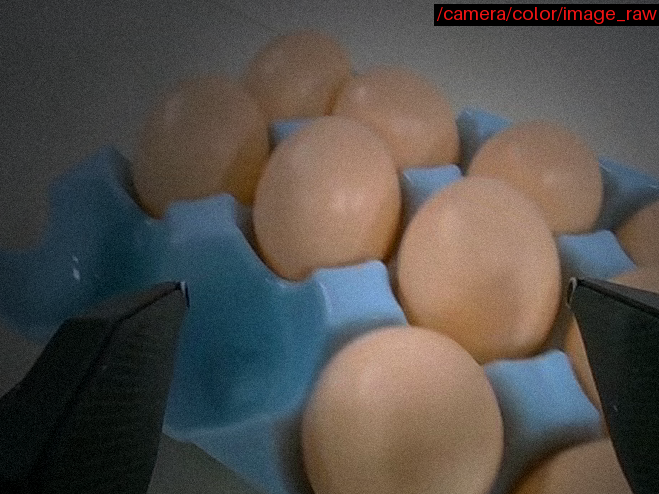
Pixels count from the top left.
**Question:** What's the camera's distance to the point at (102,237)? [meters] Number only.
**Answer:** 0.158

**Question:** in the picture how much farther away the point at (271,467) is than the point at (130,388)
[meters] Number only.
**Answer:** 0.031

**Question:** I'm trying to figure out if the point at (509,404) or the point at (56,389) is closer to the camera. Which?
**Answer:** point at (56,389)

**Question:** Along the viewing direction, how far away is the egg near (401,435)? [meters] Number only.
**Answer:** 0.101

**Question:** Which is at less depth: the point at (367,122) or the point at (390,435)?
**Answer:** point at (390,435)

